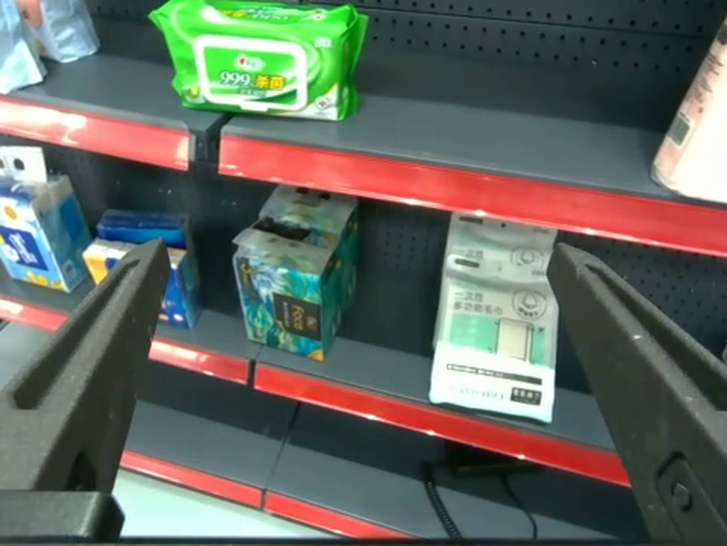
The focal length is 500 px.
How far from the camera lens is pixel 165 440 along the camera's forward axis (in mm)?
980

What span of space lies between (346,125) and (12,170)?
0.571 m

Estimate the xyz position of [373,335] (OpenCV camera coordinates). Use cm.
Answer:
(1.6, 10.3, 80.9)

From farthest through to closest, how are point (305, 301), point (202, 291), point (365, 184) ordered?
point (202, 291) > point (305, 301) > point (365, 184)

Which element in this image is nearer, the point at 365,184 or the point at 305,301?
the point at 365,184

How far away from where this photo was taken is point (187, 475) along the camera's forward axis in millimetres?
944

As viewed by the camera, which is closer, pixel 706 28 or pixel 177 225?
pixel 706 28

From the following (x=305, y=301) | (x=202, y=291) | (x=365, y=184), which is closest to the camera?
(x=365, y=184)

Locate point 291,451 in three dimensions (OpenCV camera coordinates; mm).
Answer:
(-146, 364, 1000)

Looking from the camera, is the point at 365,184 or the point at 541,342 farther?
the point at 541,342

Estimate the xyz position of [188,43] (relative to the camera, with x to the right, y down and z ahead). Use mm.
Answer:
(-172, -226, 480)

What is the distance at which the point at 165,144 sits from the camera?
50.4 cm

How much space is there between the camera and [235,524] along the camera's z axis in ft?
3.203

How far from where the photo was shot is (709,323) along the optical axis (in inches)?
33.42

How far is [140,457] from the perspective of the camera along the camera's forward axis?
3.115ft

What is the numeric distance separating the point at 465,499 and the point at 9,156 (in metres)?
1.003

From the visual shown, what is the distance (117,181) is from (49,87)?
350 mm

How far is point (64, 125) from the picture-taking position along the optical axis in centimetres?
52.2

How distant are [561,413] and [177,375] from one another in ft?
2.626

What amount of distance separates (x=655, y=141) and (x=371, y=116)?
293 mm

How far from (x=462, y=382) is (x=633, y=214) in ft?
1.122

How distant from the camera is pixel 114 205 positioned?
3.018 feet

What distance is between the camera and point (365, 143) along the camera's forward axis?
0.493 m
